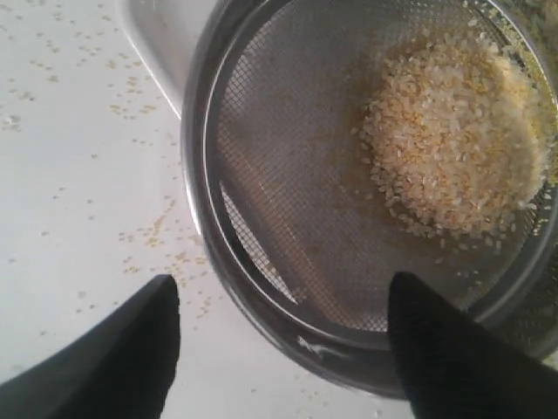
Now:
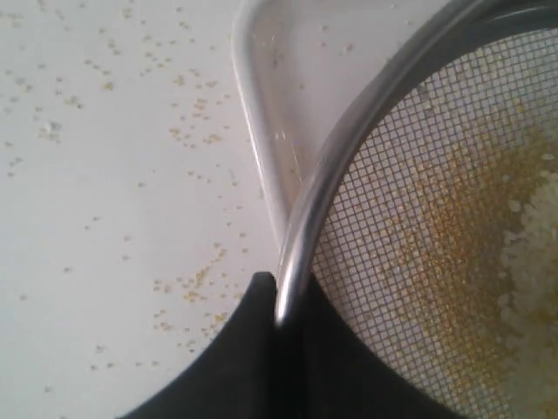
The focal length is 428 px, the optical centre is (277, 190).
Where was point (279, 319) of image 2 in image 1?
moved
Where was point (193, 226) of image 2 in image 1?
[144, 184]
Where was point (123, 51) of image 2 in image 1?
[60, 47]
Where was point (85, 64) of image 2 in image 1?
[30, 64]
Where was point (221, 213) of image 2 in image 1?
[165, 170]
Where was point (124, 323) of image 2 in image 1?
[99, 271]
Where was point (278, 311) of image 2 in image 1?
moved
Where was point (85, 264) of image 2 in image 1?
[59, 228]
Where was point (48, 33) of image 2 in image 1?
out of view
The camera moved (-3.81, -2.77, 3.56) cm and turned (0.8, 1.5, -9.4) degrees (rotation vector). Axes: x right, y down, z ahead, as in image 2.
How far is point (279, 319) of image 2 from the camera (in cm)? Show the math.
In image 1: it moved, so can't triangulate
Depth ≈ 9.5 cm
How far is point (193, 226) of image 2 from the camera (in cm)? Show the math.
In image 1: (144, 184)
Lens distortion: small
With the camera's turn undone = (144, 184) rotated by (-0.8, -1.5, 9.4) degrees = (134, 167)
Parallax in x = 134 - 193 = -59 px
Pixels from centre = 134 - 277 = -143 px
Depth = (focal length × move right - pixels from centre × move ahead) / parallax = (428 × (-3.81) - (-143) × 3.56) / (-59) = (-1630.68 - (-509.08)) / (-59) = -1121.6 / (-59) = 19.0 cm
